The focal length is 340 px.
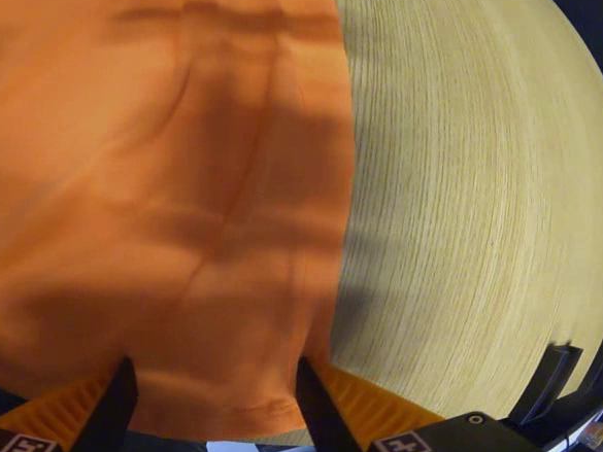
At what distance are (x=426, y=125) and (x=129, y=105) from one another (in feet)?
0.460

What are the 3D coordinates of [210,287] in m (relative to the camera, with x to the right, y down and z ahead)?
(-0.035, 0.028, 0.126)

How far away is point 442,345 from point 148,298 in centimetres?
14.7

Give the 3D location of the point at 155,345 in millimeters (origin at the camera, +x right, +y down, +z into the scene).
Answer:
(-59, 58, 122)

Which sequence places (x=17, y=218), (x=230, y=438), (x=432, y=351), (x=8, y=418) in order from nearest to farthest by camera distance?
(x=8, y=418) → (x=17, y=218) → (x=230, y=438) → (x=432, y=351)

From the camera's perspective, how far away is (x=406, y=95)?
0.504 feet

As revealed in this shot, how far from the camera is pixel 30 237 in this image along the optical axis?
104 mm

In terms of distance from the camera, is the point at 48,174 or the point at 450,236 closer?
the point at 48,174

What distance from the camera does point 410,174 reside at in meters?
0.149

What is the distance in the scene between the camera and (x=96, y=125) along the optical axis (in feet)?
0.367

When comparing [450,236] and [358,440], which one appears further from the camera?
[450,236]

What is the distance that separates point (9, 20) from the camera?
3.67 inches

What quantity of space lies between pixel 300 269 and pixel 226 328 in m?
0.041

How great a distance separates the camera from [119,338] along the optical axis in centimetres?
11.7

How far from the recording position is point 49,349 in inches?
4.20

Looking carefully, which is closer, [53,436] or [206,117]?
[53,436]

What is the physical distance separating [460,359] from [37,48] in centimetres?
29.1

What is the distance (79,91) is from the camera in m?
0.110

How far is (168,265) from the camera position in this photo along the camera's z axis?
121mm

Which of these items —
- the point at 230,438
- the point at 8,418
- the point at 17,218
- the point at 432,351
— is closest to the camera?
the point at 8,418

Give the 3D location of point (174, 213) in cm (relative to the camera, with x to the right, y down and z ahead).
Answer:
(-4.9, -0.6, 12.3)

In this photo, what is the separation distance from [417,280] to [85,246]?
148 mm

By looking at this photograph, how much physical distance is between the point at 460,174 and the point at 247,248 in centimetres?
11.6
